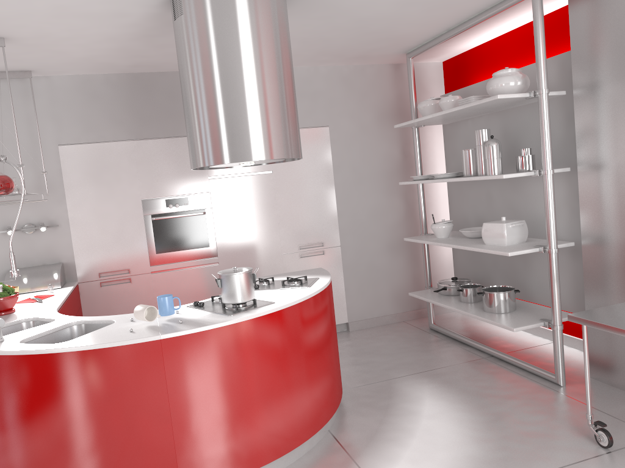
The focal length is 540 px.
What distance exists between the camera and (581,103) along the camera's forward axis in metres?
3.46

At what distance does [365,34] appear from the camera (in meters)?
4.17

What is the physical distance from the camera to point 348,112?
5259mm

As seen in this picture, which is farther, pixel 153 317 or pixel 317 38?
pixel 317 38

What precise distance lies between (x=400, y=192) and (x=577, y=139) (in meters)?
2.14

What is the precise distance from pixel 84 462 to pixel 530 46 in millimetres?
4212

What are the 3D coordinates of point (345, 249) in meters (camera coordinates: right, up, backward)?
(0.32, -0.15, -5.34)

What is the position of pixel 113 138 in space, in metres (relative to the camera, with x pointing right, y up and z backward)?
(-1.70, 0.82, -4.62)

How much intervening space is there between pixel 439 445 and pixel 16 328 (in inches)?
99.3

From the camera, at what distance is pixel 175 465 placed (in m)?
2.56

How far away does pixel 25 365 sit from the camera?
2481mm

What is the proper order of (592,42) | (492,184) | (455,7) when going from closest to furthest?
(592,42) → (455,7) → (492,184)

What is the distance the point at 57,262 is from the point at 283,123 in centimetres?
270

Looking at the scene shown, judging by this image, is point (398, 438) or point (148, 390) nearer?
point (148, 390)

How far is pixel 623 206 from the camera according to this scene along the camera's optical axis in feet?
10.7

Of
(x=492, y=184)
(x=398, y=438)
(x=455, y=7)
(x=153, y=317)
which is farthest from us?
(x=492, y=184)

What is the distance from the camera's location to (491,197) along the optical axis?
4570mm

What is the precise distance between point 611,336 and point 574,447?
0.96 m

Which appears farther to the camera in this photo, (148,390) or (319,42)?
(319,42)

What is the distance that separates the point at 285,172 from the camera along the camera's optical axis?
16.8 feet

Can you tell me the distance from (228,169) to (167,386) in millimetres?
2749

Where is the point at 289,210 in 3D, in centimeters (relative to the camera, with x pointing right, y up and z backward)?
(-22, 22, -514)

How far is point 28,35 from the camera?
338 cm
